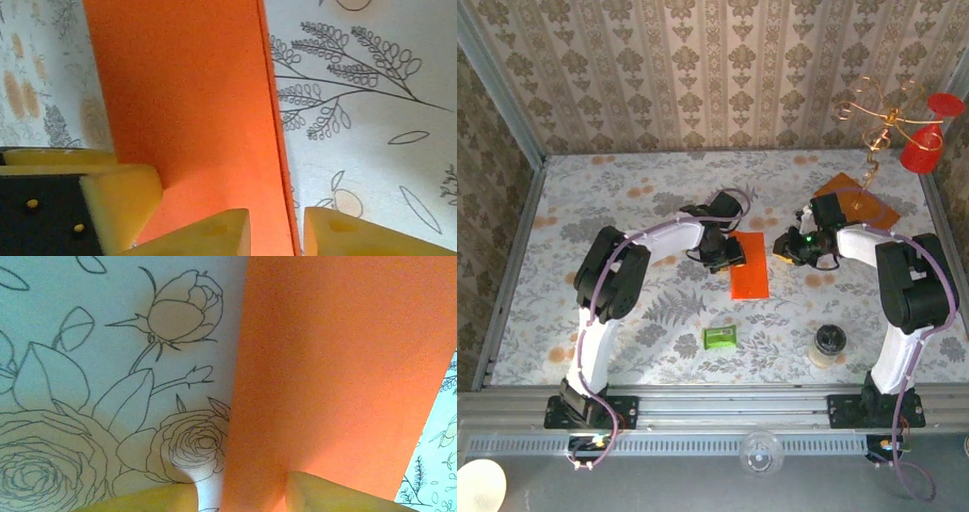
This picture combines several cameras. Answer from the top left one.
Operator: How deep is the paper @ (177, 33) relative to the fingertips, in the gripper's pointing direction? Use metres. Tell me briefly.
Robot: The paper @ (177, 33) lies ahead of the gripper tips, along the gripper axis, by 0.068m.
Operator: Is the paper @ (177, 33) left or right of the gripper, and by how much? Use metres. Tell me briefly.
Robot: The left/right gap between the gripper fingers and the paper @ (177, 33) measures 0.035m to the left.
